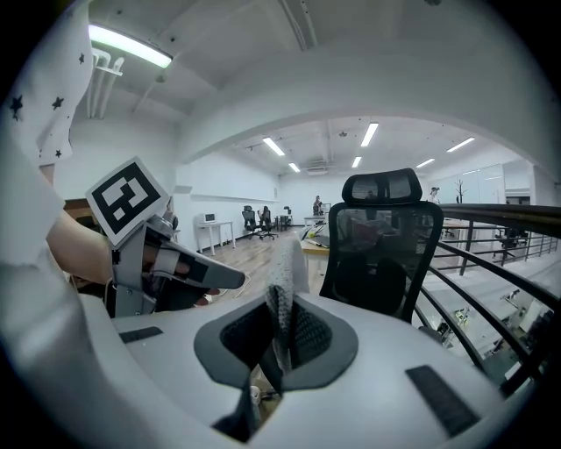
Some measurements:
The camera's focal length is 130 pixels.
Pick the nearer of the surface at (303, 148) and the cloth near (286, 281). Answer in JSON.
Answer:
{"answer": "cloth near (286, 281)"}
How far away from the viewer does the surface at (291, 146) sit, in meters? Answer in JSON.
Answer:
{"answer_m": 4.213}
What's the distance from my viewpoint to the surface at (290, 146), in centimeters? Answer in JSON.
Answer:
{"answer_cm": 421.2}
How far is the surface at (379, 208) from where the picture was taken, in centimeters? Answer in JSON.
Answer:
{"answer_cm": 50.4}
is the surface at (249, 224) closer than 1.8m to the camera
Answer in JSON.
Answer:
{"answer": false}
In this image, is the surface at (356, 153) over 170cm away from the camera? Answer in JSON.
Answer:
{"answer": true}
